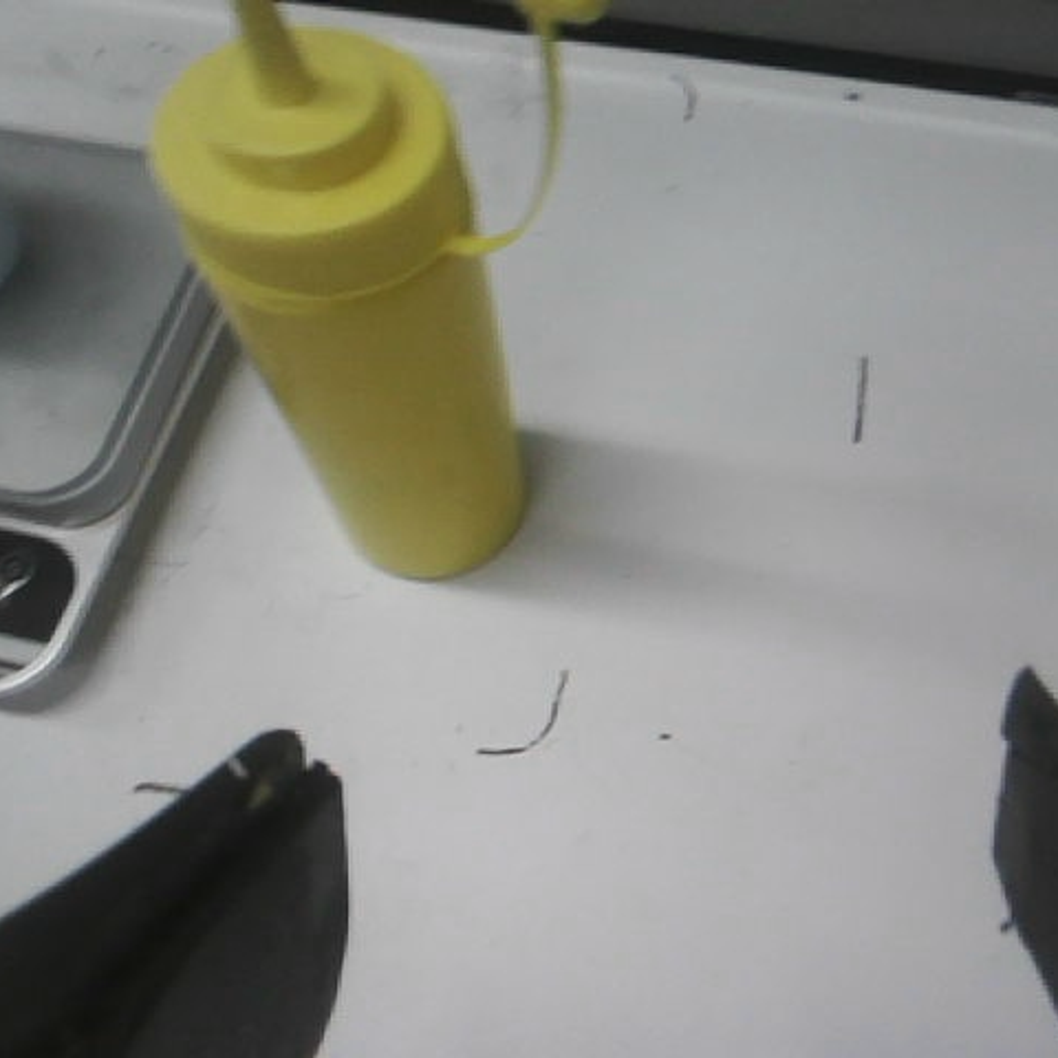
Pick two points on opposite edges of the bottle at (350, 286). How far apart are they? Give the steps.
True size: about 6.1 cm
Opposite edges: (245, 347), (472, 216)
Size in the image = sqrt((472 - 245)^2 + (347 - 216)^2) = 262 px
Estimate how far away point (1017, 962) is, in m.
0.300
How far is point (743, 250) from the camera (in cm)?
42.1
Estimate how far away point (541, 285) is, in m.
0.410
